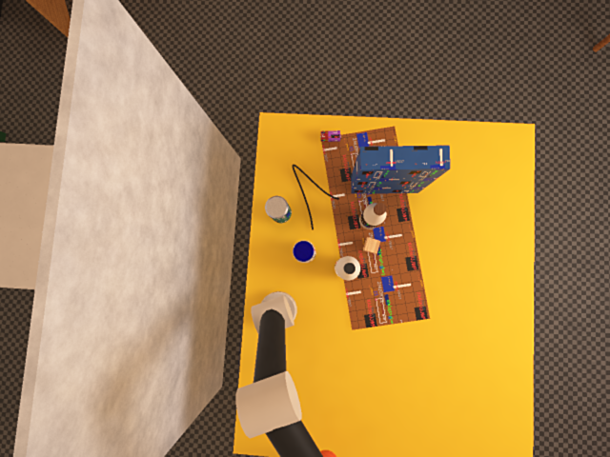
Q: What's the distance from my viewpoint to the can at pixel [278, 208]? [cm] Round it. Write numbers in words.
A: One hundred five centimetres
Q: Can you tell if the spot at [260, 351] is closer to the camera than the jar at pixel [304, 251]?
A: Yep
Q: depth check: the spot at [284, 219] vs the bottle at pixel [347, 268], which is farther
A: The spot at [284, 219]
